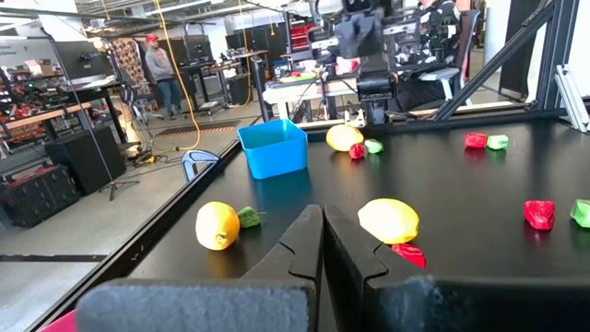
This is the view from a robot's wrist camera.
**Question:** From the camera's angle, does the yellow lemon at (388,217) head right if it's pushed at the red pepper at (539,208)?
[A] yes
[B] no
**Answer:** [A] yes

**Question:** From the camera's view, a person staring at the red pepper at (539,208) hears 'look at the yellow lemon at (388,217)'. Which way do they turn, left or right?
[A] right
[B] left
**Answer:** [B] left

